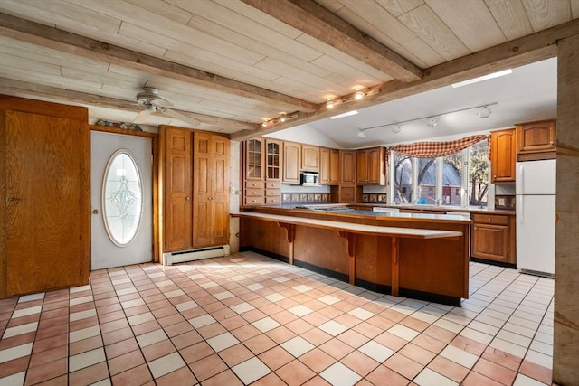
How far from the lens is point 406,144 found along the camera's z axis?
636cm

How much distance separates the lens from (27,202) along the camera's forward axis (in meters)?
3.18

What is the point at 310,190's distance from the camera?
23.0 ft

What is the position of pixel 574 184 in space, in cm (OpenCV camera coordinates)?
(180, -5, 173)

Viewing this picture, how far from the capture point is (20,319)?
104 inches

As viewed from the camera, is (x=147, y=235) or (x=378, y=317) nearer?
(x=378, y=317)

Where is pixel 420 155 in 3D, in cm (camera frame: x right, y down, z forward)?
(293, -85, 614)

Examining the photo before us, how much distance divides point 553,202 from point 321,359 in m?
4.28

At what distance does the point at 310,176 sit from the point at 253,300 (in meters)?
3.81

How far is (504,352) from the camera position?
213 cm

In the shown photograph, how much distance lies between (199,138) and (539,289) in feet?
18.2

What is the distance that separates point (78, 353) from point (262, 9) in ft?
9.05

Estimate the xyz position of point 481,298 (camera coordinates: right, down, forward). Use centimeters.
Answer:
(227, 125, 323)

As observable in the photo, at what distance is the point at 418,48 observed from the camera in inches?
82.4

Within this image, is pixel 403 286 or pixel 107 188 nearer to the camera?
pixel 403 286

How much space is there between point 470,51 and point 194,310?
3.41 meters

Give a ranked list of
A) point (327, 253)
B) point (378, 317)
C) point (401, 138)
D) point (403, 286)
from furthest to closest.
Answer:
point (401, 138), point (327, 253), point (403, 286), point (378, 317)

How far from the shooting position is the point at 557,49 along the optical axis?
1809 millimetres

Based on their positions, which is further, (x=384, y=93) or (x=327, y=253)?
(x=327, y=253)

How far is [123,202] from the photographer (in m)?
4.54

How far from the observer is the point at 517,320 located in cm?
268

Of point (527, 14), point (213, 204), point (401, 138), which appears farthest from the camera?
point (401, 138)

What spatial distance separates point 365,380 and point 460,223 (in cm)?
197
